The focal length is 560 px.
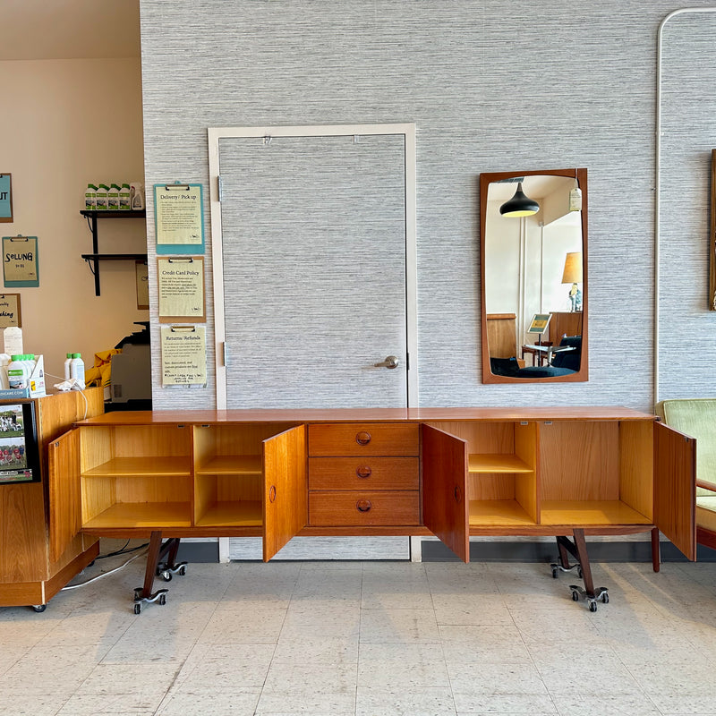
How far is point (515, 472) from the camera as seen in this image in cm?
260

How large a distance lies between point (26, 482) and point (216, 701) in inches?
52.5

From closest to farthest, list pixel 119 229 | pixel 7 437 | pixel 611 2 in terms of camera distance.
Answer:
pixel 7 437 → pixel 611 2 → pixel 119 229

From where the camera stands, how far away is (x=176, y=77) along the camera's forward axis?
3.00 meters

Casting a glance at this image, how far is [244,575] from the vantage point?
295 centimetres

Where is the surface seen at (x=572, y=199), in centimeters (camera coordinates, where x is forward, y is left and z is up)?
(297, -114, 84)

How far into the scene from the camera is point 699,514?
254 cm

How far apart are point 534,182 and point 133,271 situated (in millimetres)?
2784

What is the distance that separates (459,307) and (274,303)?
101cm

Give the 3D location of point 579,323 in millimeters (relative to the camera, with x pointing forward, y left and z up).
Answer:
(2984, -1184, 184)

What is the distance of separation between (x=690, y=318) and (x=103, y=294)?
12.4 ft

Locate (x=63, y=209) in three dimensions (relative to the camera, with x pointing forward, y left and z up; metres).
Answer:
(4.01, 2.11, 1.06)

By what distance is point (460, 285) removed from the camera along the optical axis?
9.95ft

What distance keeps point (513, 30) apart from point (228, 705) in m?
3.35

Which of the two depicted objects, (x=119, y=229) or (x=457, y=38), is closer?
(x=457, y=38)

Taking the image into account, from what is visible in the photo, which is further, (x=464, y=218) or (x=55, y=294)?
(x=55, y=294)

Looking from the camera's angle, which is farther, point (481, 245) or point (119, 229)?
point (119, 229)

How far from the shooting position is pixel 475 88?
118 inches

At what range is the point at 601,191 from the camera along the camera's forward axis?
2990mm

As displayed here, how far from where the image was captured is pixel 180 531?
2.66 m

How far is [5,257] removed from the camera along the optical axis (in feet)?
13.2

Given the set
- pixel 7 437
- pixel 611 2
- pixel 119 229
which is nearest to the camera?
pixel 7 437

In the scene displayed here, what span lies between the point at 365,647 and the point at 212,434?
133 centimetres
